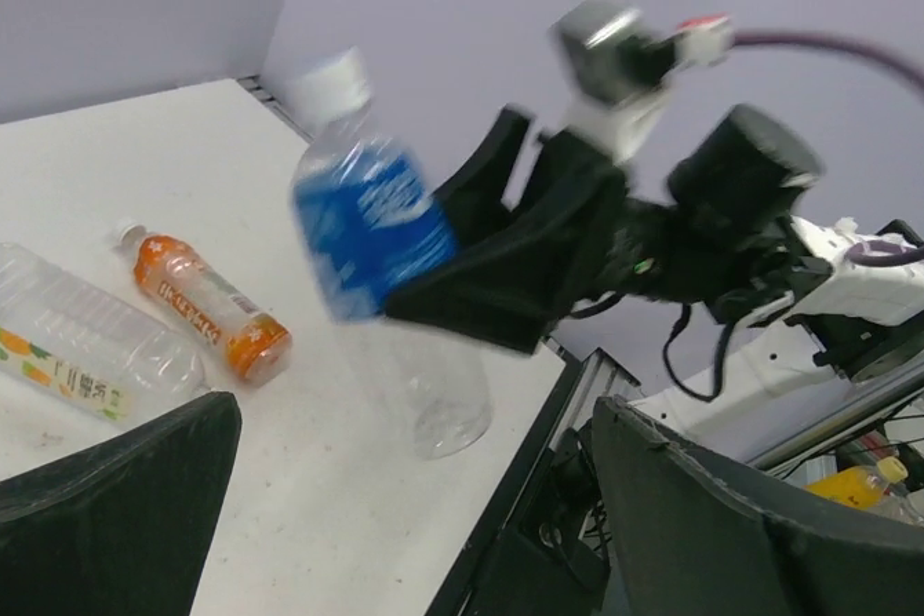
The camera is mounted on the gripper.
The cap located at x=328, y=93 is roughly 0.021m across.
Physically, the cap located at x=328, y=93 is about 0.035m in length.
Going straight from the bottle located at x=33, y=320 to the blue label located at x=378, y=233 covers 0.369m.
